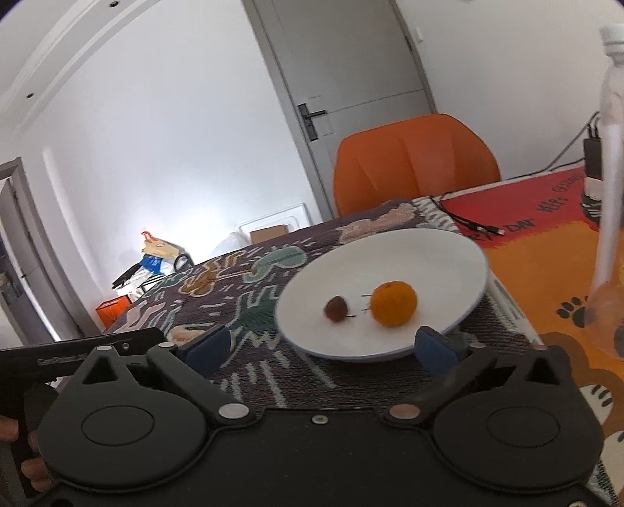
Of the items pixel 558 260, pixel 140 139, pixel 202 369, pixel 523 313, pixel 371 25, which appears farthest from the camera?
pixel 140 139

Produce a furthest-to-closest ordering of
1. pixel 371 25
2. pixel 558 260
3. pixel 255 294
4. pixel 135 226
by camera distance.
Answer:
pixel 135 226
pixel 371 25
pixel 255 294
pixel 558 260

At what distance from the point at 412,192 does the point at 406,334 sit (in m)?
0.625

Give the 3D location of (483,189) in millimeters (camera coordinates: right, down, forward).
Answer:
(314, -133, 488)

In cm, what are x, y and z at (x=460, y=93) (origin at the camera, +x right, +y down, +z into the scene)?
(65.6, -77.1, 109.0)

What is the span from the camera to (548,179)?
425mm

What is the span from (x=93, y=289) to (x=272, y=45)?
2501 mm

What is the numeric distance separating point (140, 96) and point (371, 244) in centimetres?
205.7

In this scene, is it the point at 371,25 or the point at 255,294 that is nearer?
the point at 255,294

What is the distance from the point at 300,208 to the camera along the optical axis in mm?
1765

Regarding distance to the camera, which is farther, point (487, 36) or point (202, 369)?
point (487, 36)

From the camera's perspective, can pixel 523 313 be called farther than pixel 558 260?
No

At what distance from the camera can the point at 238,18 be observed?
4.207 ft

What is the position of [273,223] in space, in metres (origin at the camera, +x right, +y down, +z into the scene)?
(-0.291, -0.222, 1.812)

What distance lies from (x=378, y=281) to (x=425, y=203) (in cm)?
25.8

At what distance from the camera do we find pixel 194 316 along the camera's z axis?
0.408m

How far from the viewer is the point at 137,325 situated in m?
0.455

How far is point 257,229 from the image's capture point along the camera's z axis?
72.02 inches

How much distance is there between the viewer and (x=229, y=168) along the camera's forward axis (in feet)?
5.568

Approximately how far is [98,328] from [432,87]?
3.259 metres

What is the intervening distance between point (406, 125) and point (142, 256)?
6.153 feet

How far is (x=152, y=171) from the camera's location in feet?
5.620

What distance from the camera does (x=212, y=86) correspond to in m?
1.481
